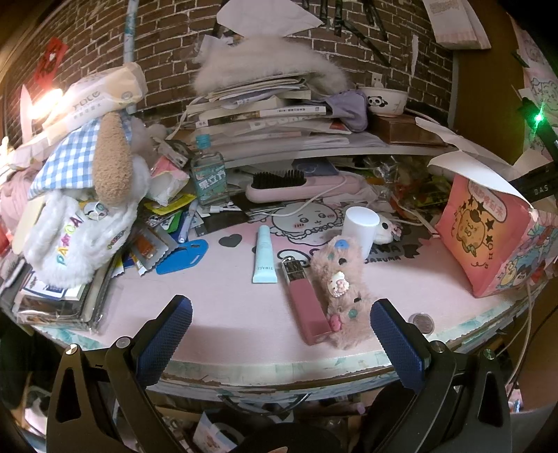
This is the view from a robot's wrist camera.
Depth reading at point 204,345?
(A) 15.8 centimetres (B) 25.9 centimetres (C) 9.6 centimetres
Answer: (A) 15.8 centimetres
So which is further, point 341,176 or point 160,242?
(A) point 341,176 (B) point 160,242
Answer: (A) point 341,176
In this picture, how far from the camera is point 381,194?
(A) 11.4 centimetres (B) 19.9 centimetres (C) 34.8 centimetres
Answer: (C) 34.8 centimetres
